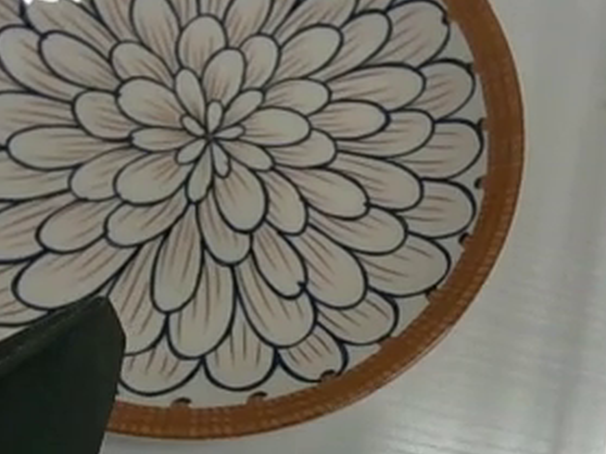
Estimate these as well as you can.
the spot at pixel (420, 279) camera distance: 26.9 cm
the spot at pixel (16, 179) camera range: 28.3 cm
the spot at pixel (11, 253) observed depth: 27.2 cm
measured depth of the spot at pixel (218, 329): 27.2 cm
